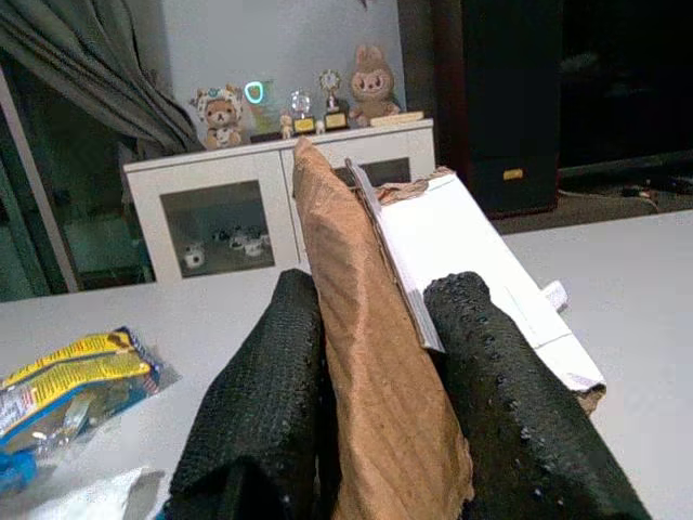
camera-to-surface at x=436, y=424 distance: 6 cm
the surface at x=136, y=79 depth (from camera): 120 cm
viewer distance to the white sheet at x=476, y=260: 13 cm
